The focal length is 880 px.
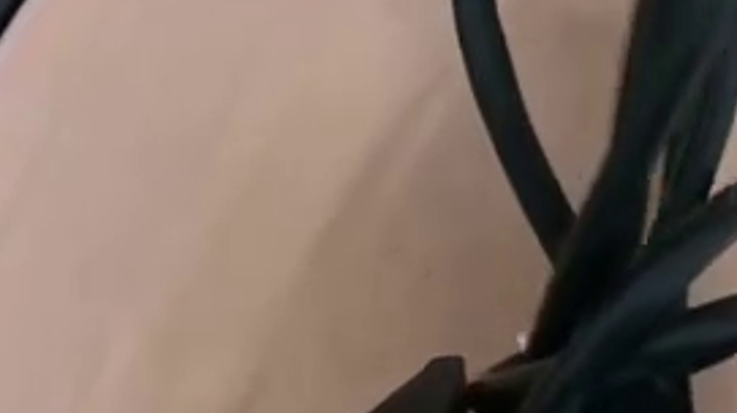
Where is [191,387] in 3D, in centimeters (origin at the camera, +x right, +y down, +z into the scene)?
(-2.2, 2.4, 12.0)

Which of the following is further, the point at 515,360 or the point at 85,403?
the point at 85,403

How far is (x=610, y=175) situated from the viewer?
0.294 feet

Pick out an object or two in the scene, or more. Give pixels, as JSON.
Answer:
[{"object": "black cable", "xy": [618, 262]}]

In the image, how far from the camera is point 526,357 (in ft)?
0.32

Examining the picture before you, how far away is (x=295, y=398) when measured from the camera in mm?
119

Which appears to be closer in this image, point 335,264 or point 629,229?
point 629,229

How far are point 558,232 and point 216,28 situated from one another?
5.3cm

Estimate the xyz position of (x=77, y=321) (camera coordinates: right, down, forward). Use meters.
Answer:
(-0.037, 0.015, 0.123)

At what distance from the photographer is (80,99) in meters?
0.12

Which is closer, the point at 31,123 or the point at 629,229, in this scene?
the point at 629,229

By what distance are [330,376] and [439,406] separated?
0.03 metres

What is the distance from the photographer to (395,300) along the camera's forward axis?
117mm

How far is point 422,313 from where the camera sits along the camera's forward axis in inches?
4.59

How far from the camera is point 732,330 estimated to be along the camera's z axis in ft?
0.31

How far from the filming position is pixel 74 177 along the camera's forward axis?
0.403 feet

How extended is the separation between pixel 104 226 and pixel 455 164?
46 millimetres
